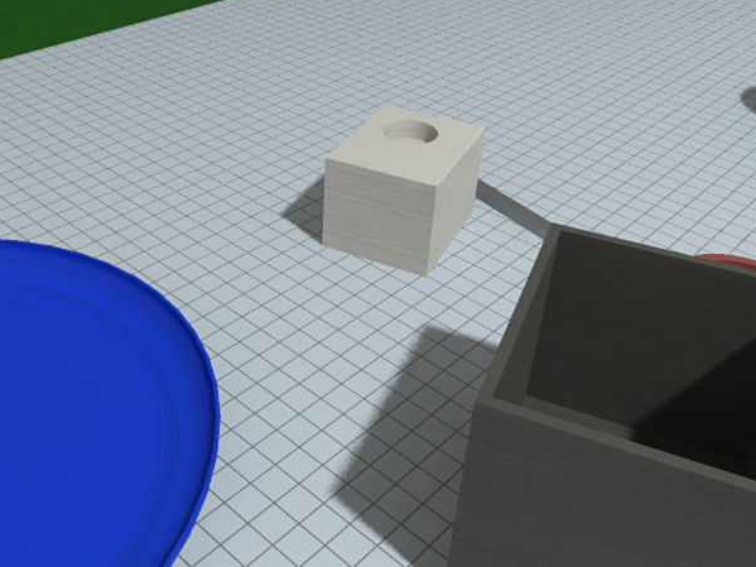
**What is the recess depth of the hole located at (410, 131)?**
10 millimeters

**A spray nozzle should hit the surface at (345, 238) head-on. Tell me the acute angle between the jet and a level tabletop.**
0°

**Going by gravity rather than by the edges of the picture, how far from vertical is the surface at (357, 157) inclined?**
89°

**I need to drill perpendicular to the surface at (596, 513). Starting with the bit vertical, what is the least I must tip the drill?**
90°

